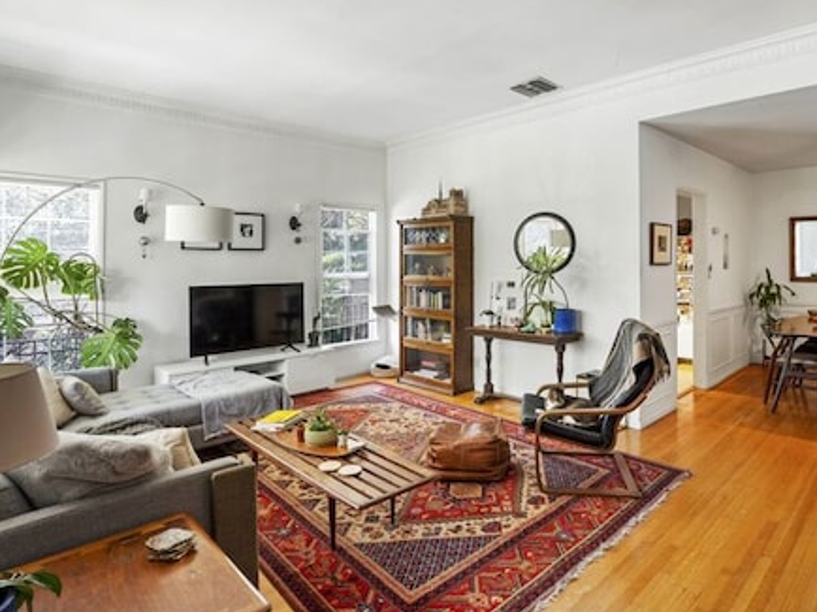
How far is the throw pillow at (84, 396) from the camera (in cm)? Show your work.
Opposite edges: (61, 376), (99, 415)
Actual size ≈ 33.8 cm
Size in the image = √((99 - 61)² + (415 - 376)²) = 54 px
Focal length ≈ 520 px
Distance from the camera = focal length × actual size / size in the image = 520 × 33.8 / 54 = 325.5 cm
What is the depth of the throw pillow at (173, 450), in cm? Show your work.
Opposite edges: (138, 434), (200, 463)
Actual size ≈ 30.0 cm
Size in the image = √((200 - 138)² + (463 - 434)²) = 68 px
Distance from the camera = focal length × actual size / size in the image = 520 × 30.0 / 68 = 229.4 cm
